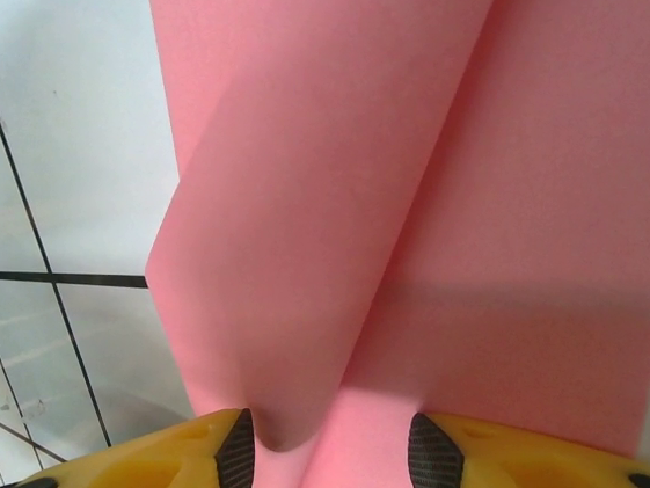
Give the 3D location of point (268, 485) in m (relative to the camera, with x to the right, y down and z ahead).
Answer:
(-0.015, 0.062, 0.116)

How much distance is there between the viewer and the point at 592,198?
62mm

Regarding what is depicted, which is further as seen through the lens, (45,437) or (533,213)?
(45,437)

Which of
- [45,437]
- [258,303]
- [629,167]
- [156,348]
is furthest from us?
[45,437]

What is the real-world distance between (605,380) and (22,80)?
17.0 centimetres

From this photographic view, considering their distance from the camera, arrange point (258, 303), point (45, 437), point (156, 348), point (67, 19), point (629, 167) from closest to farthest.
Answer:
point (629, 167), point (258, 303), point (67, 19), point (156, 348), point (45, 437)

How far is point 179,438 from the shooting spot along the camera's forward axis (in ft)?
0.25

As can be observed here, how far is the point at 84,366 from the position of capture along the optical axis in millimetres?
178

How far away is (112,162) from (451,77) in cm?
9.6

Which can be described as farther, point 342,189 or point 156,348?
point 156,348

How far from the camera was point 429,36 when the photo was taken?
68 millimetres

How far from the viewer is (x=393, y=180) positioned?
0.08m

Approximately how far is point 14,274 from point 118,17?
5.35 inches

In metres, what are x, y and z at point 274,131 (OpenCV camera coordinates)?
(-0.010, -0.021, 0.089)

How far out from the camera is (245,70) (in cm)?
8.9

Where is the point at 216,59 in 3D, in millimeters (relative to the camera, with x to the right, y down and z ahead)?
(-22, -37, 94)

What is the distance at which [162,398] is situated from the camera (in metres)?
0.15

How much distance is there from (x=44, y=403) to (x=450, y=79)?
9.44 inches

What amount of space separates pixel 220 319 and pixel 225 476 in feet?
0.14

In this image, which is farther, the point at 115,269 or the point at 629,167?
the point at 115,269

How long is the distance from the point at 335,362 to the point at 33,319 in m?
0.16

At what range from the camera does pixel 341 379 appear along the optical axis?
0.10 metres

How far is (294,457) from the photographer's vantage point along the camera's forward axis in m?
0.11
